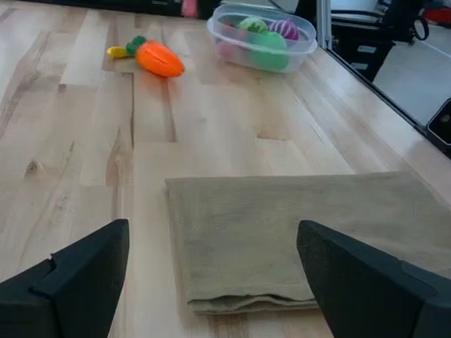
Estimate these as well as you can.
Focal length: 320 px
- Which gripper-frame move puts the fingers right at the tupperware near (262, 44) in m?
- right 0.102 metres, up 0.083 metres, forward 0.409 metres
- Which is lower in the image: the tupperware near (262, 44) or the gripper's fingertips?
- the gripper's fingertips
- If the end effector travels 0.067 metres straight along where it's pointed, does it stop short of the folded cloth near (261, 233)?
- yes
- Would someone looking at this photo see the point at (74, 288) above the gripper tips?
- no
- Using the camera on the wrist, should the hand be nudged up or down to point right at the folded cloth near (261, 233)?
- down
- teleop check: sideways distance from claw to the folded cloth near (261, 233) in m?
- right 0.046 metres
